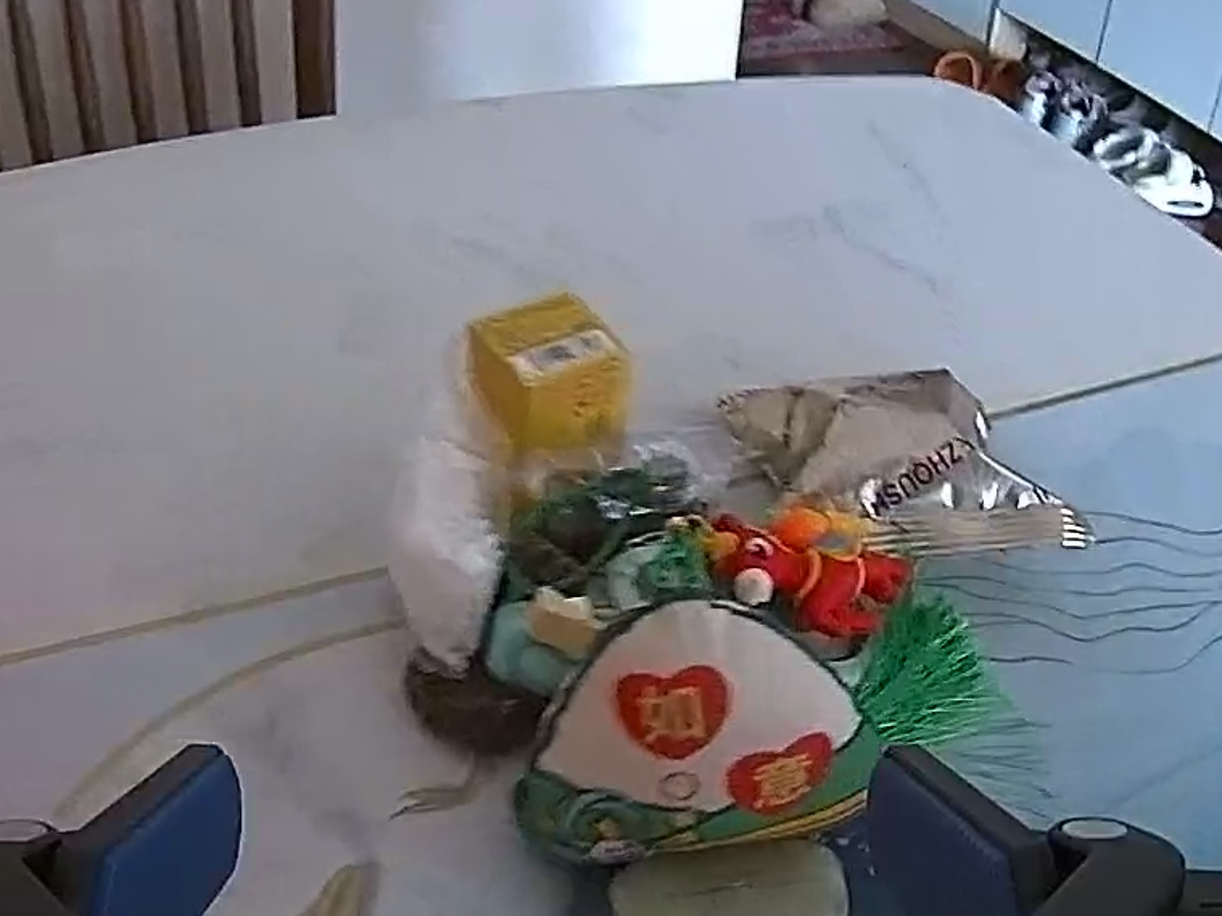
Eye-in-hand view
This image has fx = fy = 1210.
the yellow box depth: 12 inches
